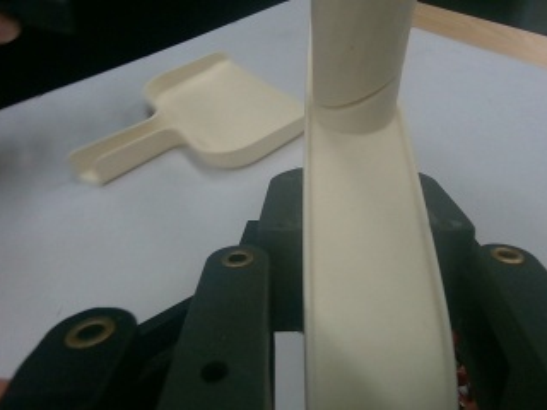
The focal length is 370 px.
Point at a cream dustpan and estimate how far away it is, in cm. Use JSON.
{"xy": [223, 115], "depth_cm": 33.4}
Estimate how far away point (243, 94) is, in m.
0.35
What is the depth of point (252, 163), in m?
0.28
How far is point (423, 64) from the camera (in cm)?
35.8
